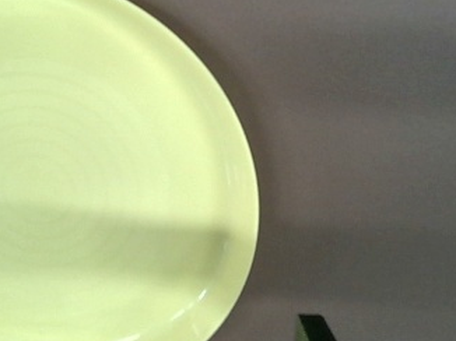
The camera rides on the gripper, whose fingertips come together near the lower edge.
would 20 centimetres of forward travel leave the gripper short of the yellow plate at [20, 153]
no
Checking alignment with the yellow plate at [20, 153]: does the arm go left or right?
I'd say left.
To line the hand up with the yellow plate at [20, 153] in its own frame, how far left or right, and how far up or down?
Shift 5.3 centimetres to the left and 4.3 centimetres up.
